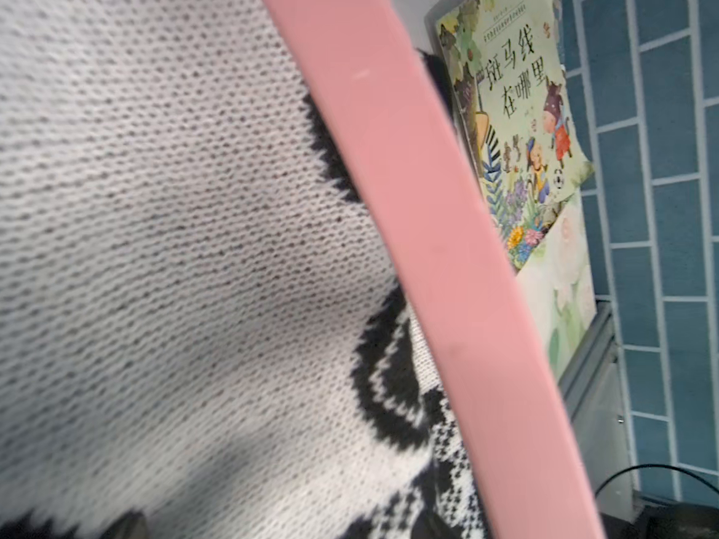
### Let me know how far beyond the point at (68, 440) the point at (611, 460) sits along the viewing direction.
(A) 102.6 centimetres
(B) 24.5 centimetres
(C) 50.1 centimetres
(C)

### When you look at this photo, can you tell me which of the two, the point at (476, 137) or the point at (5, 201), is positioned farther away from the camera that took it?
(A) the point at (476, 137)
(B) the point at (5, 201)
(A)

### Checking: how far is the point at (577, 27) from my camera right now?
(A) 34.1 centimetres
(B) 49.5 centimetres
(B)

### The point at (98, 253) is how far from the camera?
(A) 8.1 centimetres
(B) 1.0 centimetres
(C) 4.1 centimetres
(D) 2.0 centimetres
(A)

